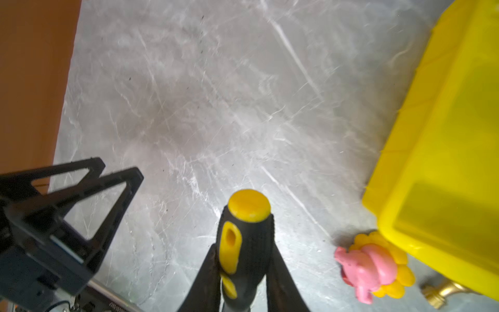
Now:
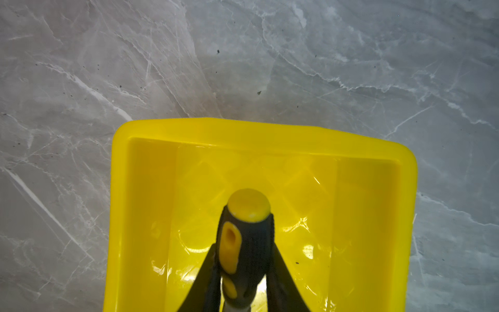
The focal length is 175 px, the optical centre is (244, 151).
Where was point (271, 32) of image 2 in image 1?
out of view
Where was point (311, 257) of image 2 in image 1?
out of view
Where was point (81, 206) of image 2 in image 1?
[325, 57]
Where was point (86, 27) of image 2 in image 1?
out of view
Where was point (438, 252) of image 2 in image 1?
out of view
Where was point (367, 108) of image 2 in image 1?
out of view
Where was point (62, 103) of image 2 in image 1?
out of view
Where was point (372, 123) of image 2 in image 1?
out of view
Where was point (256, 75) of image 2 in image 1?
out of view
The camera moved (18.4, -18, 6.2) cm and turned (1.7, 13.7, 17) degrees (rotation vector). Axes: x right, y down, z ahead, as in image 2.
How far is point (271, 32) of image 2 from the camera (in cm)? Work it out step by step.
In image 1: out of view, so can't triangulate
Estimated depth ≈ 17.6 cm
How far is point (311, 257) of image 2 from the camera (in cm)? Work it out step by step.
In image 1: out of view, so can't triangulate
Estimated depth ≈ 16.9 cm
